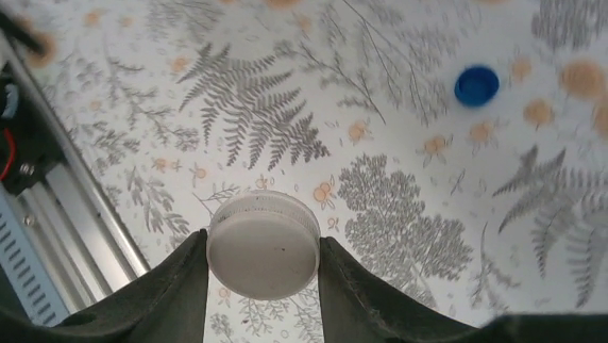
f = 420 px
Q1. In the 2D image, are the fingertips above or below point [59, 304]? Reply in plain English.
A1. In the 2D image, the fingertips are above point [59, 304].

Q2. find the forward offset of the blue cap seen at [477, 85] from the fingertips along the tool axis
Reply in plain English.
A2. Something like 19.0 cm.

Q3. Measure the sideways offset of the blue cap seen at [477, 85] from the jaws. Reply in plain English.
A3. It's 16.3 cm to the right.

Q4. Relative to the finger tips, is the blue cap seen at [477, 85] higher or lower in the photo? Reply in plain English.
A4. In the photo, the blue cap seen at [477, 85] appears higher than the finger tips.

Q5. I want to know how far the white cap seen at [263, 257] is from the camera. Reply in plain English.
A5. Somewhere near 13.9 cm.

